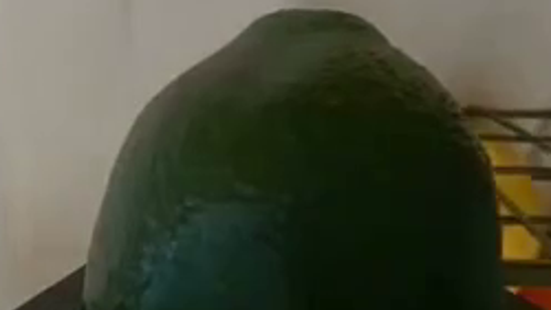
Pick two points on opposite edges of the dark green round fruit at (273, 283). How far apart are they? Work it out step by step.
Real size ≈ 4.7 cm
Opposite edges: (84, 283), (499, 283)
Apparent size = 499 − 84 = 415 px
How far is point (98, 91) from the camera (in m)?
0.23
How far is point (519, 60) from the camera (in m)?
0.23
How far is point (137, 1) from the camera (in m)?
0.21
